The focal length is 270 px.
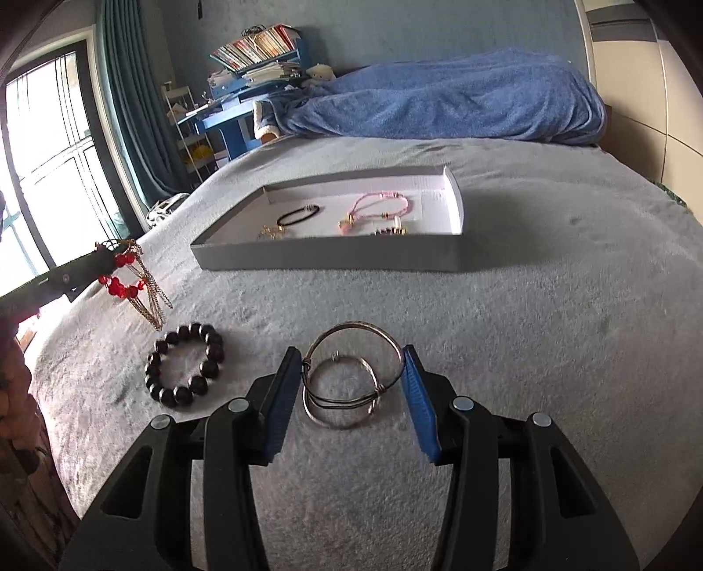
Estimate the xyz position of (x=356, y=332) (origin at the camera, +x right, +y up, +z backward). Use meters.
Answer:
(0.006, -0.031, -0.184)

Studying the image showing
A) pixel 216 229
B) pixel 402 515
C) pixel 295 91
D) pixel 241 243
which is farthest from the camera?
pixel 295 91

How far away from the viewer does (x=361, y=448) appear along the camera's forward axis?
12.0cm

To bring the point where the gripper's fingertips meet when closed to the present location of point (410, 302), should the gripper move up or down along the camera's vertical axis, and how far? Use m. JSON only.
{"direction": "up", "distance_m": 0.026}

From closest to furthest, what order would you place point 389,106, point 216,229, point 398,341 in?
1. point 398,341
2. point 216,229
3. point 389,106

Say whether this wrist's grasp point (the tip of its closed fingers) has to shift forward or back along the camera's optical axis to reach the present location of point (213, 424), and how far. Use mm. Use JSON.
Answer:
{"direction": "back", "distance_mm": 64}

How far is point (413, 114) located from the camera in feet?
2.546

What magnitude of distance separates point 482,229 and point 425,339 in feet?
0.534

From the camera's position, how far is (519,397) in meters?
0.120

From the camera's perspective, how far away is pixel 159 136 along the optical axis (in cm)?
144.3

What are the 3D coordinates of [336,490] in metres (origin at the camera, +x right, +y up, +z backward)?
(-0.006, -0.097, -0.103)

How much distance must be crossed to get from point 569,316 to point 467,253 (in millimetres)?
111

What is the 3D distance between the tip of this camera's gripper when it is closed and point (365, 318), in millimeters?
66

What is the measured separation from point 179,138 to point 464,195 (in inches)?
89.51

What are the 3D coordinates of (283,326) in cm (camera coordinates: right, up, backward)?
(-4.9, -2.9, -20.1)

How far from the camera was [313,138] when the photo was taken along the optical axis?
3.113 ft

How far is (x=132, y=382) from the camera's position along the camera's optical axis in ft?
0.573

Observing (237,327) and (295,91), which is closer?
(237,327)

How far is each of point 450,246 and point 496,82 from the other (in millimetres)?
944

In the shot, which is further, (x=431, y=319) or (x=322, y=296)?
(x=322, y=296)

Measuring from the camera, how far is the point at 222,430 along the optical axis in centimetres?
6.4

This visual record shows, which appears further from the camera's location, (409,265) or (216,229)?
(216,229)

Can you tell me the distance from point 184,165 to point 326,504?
2.371 meters

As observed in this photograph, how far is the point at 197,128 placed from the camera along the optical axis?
135.2 cm

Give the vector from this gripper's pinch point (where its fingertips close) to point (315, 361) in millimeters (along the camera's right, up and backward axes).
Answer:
(-22, -11, -42)

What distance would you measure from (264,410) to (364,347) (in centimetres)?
10.3

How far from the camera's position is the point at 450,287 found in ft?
0.661
